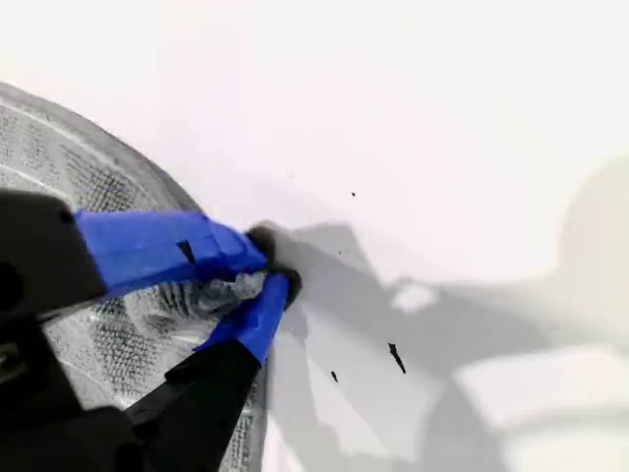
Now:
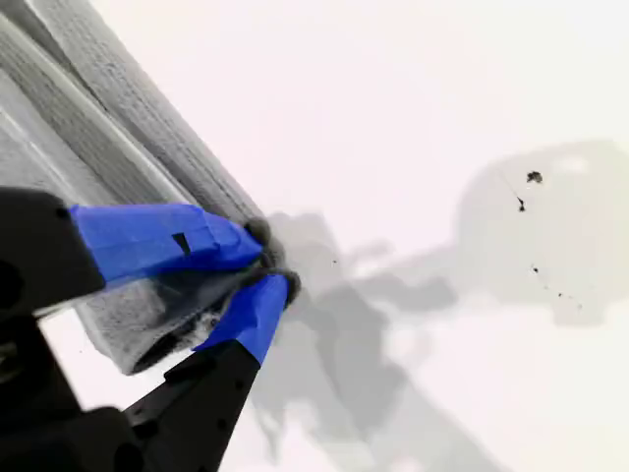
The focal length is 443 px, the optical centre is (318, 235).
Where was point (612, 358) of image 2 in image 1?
out of view
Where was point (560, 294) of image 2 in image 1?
out of view
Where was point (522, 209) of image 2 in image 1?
out of view
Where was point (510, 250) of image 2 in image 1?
out of view
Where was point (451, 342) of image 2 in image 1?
out of view
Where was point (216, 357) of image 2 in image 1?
on the gripper
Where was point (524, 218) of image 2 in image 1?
out of view
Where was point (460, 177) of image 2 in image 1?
out of view
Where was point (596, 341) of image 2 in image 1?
out of view
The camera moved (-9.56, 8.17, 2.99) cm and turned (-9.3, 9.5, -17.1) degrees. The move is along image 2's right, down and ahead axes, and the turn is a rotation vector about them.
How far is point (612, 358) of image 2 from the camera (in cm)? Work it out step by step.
Same point in image 1: out of view, so can't triangulate
Depth ≈ 14.0 cm
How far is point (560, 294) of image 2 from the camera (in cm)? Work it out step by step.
Same point in image 1: out of view, so can't triangulate
Depth ≈ 13.8 cm
